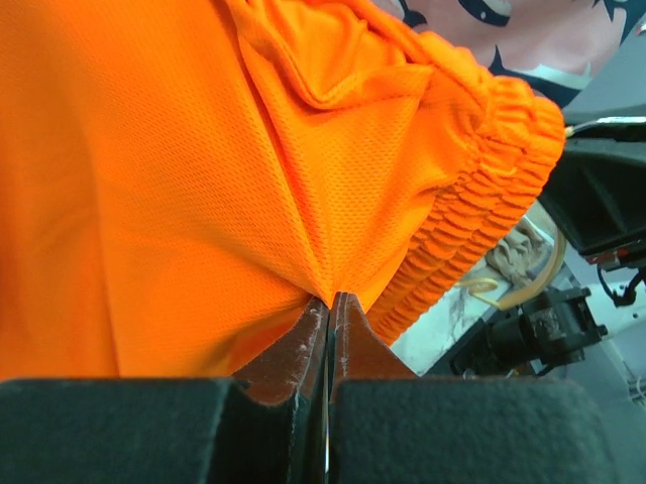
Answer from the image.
(1) Which is closest to the camera between point 27,243 and point 414,293?
Solution: Point 27,243.
(2) Which one's nearer, point 108,74 or point 474,177?
Solution: Point 108,74.
(3) Work out how far point 157,256 is from the camera's viewpoint. Give it in centimetres. Roughly is fine.
Solution: 14cm.
(4) Which one is more distant from the lens: point 585,330 or point 574,189?
Solution: Point 585,330.
